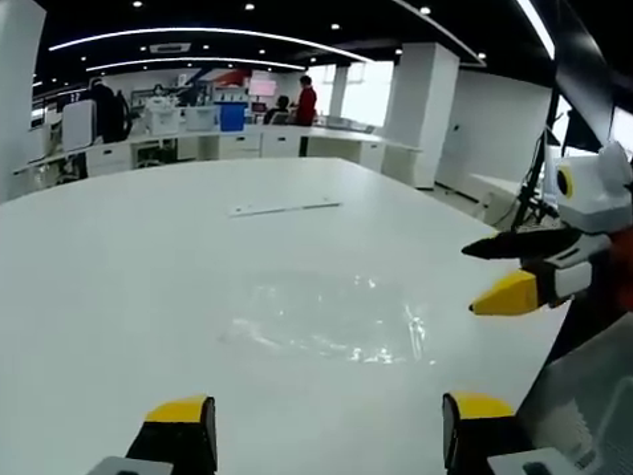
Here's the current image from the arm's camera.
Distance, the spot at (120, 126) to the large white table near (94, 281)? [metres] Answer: 2.296 m
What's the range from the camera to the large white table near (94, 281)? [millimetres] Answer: 318 mm
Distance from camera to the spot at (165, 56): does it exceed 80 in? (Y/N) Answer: Y
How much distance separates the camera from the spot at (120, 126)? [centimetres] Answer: 184.7 cm
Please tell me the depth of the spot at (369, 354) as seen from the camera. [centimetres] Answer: 28.6 cm
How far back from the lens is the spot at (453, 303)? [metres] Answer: 0.394 m
